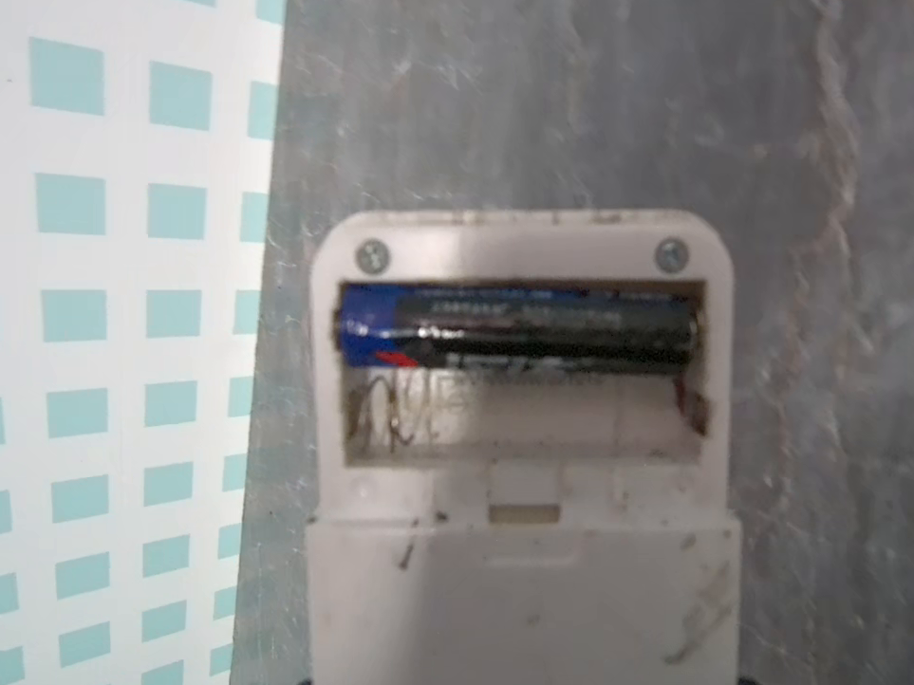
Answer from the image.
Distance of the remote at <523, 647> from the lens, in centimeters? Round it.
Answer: 8
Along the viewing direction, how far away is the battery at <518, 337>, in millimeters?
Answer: 78
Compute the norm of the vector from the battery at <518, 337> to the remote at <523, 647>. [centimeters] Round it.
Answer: 4
